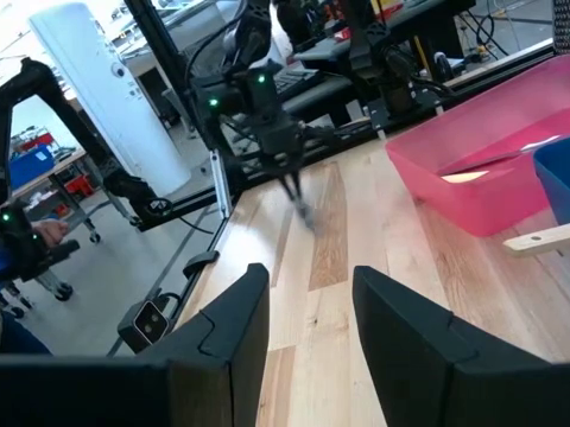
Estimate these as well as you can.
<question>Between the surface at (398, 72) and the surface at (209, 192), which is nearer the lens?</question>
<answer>Should be the surface at (398, 72).</answer>
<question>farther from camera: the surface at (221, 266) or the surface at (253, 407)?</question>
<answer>The surface at (221, 266) is the farther one.</answer>
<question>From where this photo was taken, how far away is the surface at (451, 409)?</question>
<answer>2.3 inches, roughly.</answer>
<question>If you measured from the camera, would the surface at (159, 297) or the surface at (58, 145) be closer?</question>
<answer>Pretty sure it's the surface at (159, 297).</answer>
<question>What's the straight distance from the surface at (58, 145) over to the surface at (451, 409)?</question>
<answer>They're about 176.3 inches apart.</answer>
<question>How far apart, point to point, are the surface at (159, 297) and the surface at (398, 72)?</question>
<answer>Around 21.2 inches, point to point.</answer>
